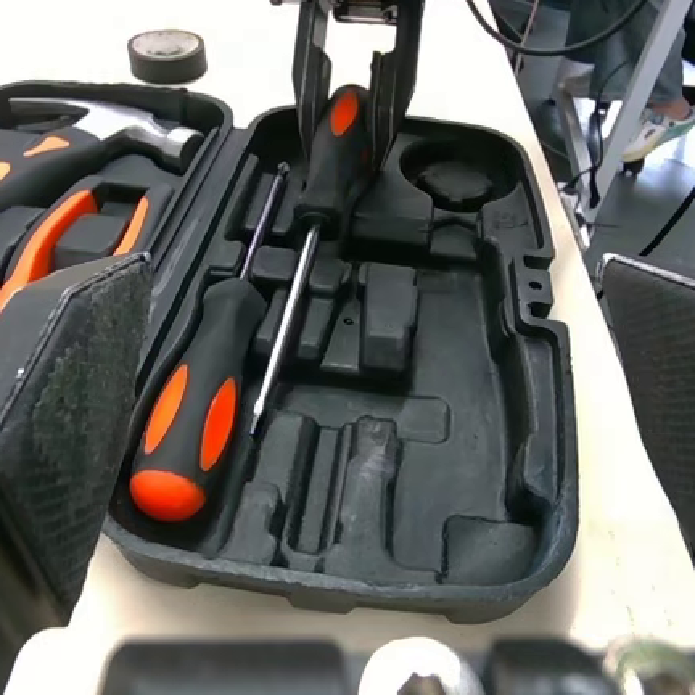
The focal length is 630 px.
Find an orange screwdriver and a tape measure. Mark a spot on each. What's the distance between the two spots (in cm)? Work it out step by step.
Orange screwdriver: at (177, 462), depth ≈ 18.4 cm
Tape measure: at (163, 55), depth ≈ 39.5 cm
Offset in the image plane ≈ 22.2 cm
Depth offset = 39.5 − 18.4 = 21.1 cm
Distance = √(offset in the image plane² + depth offset²) = √(22.2² + 21.1²) = 30.6 cm
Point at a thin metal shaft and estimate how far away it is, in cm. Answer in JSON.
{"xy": [309, 245], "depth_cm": 25.2}
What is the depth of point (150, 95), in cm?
32.9
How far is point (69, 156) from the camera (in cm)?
29.2
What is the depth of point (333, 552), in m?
0.179
